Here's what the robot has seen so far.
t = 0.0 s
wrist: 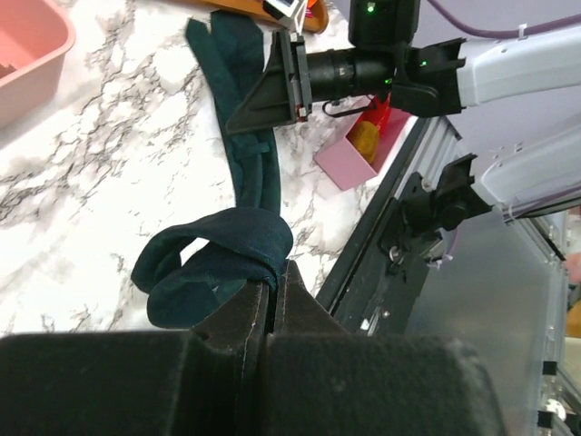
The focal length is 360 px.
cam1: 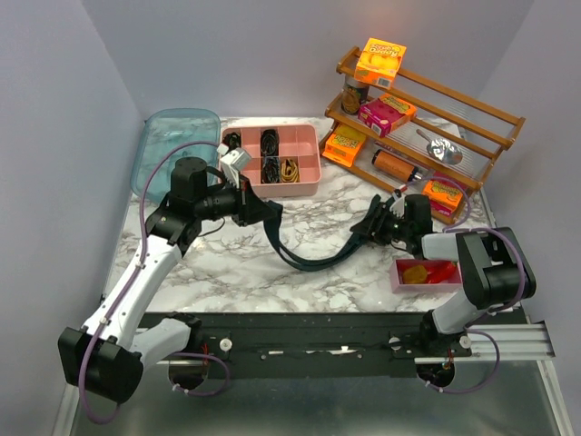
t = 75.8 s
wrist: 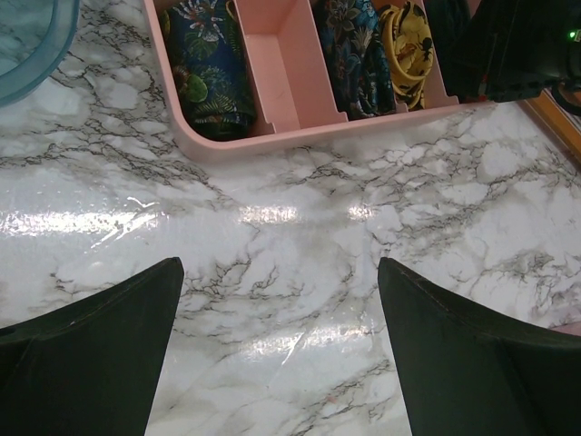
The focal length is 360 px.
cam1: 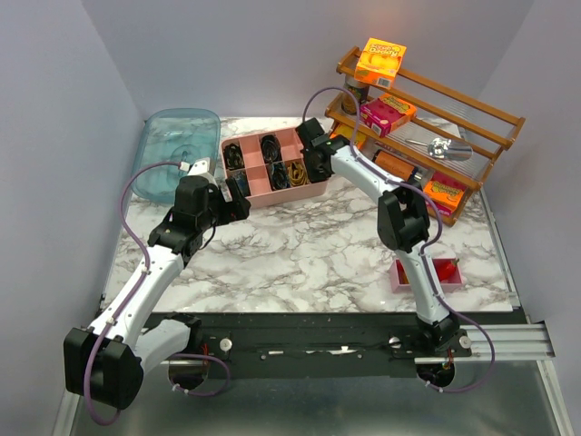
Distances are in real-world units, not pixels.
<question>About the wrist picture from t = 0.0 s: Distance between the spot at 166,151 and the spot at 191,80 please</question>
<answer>110 millimetres</answer>
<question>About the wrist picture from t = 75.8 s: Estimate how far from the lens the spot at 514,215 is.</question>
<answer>442 millimetres</answer>
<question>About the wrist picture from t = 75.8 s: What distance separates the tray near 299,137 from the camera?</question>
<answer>243 millimetres</answer>
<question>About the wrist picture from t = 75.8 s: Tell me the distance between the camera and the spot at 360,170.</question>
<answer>360 millimetres</answer>
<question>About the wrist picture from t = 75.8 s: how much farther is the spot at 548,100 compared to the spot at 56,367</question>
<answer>373 millimetres</answer>
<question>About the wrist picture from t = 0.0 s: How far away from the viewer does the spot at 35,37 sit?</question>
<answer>321 millimetres</answer>
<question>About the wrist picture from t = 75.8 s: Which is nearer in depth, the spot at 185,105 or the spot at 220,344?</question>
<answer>the spot at 185,105</answer>
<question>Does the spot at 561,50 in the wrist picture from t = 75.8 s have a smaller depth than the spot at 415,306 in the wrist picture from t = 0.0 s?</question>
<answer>yes</answer>
